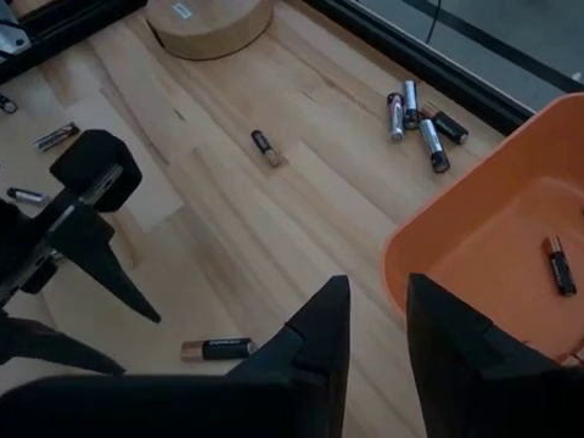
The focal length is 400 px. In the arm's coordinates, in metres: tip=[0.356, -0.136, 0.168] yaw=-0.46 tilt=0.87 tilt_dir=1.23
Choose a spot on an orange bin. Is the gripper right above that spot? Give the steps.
Orange bin: at (566, 162)
Spot straight below the gripper: (382, 376)
Error right in the picture ≈ 0.146 m
Error up in the picture ≈ 0.147 m
Picture right, in the arm's axes = (cos(yaw), sin(yaw)) = (cos(-0.46), sin(-0.46)) = (0.896, -0.444)
Picture up, in the arm's axes = (-sin(yaw), cos(yaw)) = (0.444, 0.896)
Move = error right · picture right + error up · picture up = 0.146 · (0.896, -0.444) + 0.147 · (0.444, 0.896) = (0.196, 0.067) m
Target = tip + move = (0.356, -0.136) + (0.196, 0.067) = (0.552, -0.069) m
Length of the move = √(0.196² + 0.067²) = 0.207 m
Lined up (within 0.02 m)? 0.207 ≥ 0.02, so no
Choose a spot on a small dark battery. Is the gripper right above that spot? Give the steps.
Small dark battery: at (552, 245)
Spot straight below the gripper: (382, 376)
Error right in the picture ≈ 0.126 m
Error up in the picture ≈ 0.086 m
Picture right, in the arm's axes = (cos(yaw), sin(yaw)) = (cos(-0.46), sin(-0.46)) = (0.896, -0.444)
Picture up, in the arm's axes = (-sin(yaw), cos(yaw)) = (0.444, 0.896)
Move = error right · picture right + error up · picture up = 0.126 · (0.896, -0.444) + 0.086 · (0.444, 0.896) = (0.151, 0.021) m
Target = tip + move = (0.356, -0.136) + (0.151, 0.021) = (0.507, -0.115) m
Length of the move = √(0.151² + 0.021²) = 0.152 m
Lined up (within 0.02 m)? 0.152 ≥ 0.02, so no
